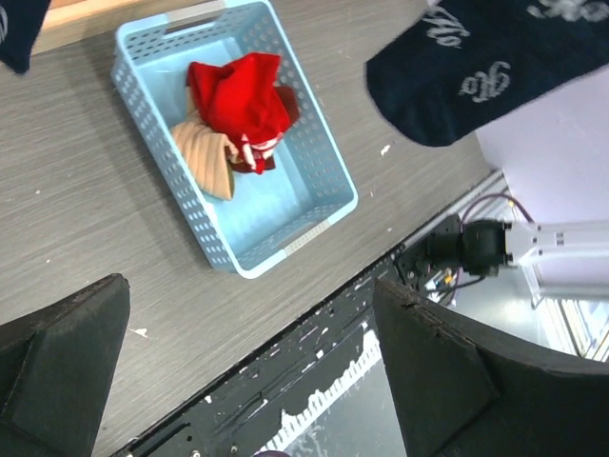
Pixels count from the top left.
Please report the left/right offset of the navy sock at (486, 52) from the gripper. -> My estimate is 11.8 centimetres right.
Quick check: fingertips to the navy sock at (486, 52), along the approach axis, how far? -> Around 11.7 centimetres forward.
How far is the blue basket at (251, 228) from where the fingertips are? -> About 40.6 centimetres.
